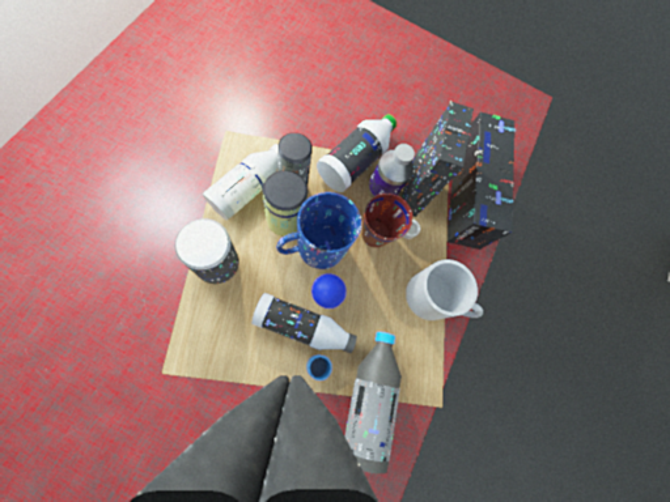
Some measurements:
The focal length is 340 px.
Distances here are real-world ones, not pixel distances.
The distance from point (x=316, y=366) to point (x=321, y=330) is 7.2cm.
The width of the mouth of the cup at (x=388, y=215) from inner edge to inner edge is 7.7cm.
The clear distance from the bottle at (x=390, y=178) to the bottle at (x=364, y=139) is 1.4cm.
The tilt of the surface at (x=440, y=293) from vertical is 90 deg.
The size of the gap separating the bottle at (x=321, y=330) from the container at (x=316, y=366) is 0.8cm.
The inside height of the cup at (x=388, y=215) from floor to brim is 8.4cm.
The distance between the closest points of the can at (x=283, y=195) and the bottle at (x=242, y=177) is 2.9cm.
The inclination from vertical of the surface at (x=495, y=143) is 90 deg.
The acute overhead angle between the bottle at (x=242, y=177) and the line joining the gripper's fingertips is 48 deg.
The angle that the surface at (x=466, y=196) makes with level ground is 90 deg.
